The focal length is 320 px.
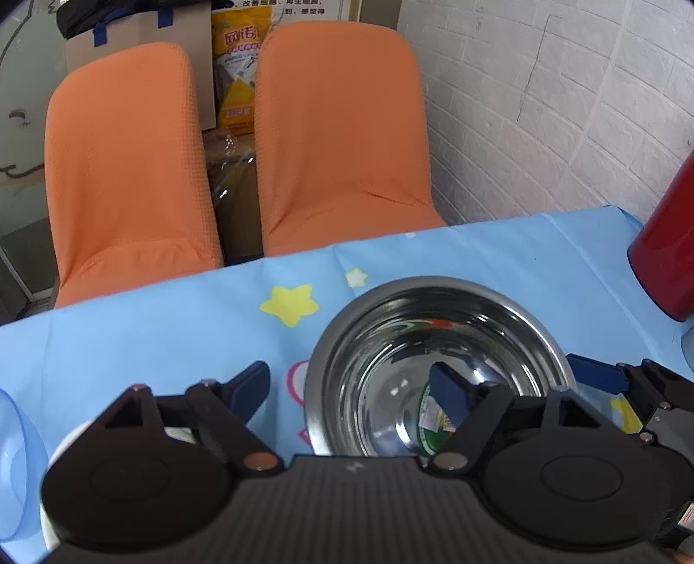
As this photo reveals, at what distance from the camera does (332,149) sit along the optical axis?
1.986 feet

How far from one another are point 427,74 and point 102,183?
0.862 metres

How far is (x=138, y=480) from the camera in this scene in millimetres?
44

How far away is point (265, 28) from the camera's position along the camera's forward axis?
67.8cm

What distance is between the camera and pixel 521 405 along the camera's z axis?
87 mm

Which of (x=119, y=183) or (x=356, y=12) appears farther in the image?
(x=356, y=12)

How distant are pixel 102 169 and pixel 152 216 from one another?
0.483ft

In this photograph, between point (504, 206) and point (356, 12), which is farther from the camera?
point (356, 12)

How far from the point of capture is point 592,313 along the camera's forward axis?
9.41 inches

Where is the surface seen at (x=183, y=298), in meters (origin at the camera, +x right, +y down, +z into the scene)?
(-0.122, 0.007, 0.202)

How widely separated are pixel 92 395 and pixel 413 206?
0.690 metres

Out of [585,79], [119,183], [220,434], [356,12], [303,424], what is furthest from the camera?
[356,12]

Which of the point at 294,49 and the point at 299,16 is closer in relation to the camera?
the point at 294,49

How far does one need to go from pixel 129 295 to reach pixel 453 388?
0.225m

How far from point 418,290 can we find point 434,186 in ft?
2.647

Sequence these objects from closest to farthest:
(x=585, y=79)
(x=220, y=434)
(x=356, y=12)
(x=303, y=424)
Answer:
(x=220, y=434)
(x=303, y=424)
(x=585, y=79)
(x=356, y=12)

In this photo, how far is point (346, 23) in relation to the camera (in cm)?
48.6

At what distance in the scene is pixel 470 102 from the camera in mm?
653

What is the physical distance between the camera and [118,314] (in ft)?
0.610

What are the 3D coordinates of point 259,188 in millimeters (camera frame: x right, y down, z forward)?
(-191, -193, 587)

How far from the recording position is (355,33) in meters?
0.497

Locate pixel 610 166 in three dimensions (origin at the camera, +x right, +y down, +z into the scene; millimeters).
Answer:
(419, -202, 386)

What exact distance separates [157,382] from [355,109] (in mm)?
598
